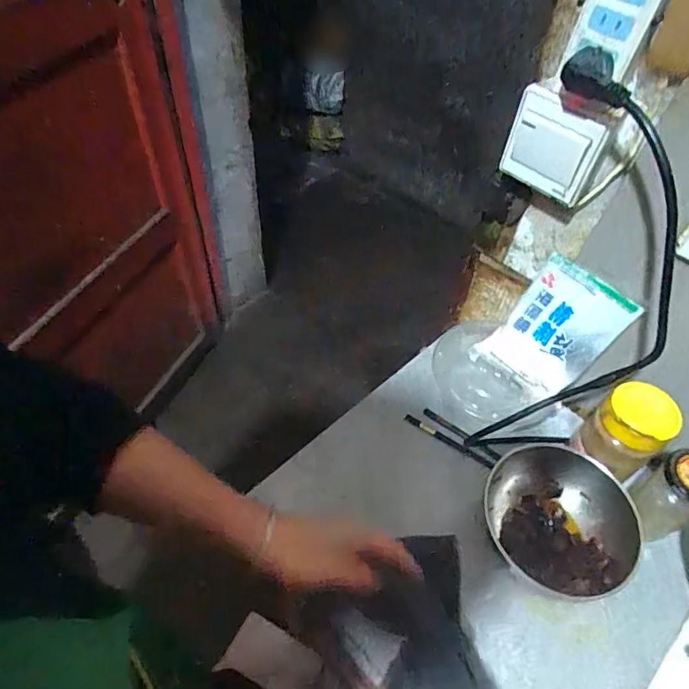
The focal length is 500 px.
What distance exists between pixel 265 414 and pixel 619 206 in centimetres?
108.4

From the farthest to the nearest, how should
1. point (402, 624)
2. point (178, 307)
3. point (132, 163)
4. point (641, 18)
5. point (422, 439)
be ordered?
point (178, 307) > point (132, 163) > point (422, 439) > point (402, 624) > point (641, 18)

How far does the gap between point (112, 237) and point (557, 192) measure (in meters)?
0.843

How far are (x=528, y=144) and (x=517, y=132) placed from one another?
16 millimetres

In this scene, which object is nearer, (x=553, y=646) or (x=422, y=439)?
(x=553, y=646)

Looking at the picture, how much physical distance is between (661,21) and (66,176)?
88.8 centimetres

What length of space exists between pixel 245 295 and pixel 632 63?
1254mm

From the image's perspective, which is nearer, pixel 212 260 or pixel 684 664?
pixel 684 664

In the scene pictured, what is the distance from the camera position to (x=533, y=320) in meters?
0.541

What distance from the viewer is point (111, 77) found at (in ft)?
2.462

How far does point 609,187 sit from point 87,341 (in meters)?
1.173

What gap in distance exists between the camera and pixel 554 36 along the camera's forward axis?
44.4 cm

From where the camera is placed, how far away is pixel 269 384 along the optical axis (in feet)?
4.677

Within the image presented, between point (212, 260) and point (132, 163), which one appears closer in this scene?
point (132, 163)

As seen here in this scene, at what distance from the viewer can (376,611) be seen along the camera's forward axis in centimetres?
48.4

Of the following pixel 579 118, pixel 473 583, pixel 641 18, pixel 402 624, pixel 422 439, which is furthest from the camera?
pixel 422 439

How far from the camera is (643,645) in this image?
0.477 meters

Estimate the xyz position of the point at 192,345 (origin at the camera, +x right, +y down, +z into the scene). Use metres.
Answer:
(-0.443, 0.003, 1.469)

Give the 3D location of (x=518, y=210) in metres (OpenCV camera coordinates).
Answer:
(0.193, -0.149, 0.561)

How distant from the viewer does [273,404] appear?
1.385 m

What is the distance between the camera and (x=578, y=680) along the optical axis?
0.455 m

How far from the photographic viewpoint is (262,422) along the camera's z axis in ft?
4.617

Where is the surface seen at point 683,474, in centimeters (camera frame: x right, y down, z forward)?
(31.5, 12.1, 46.9)
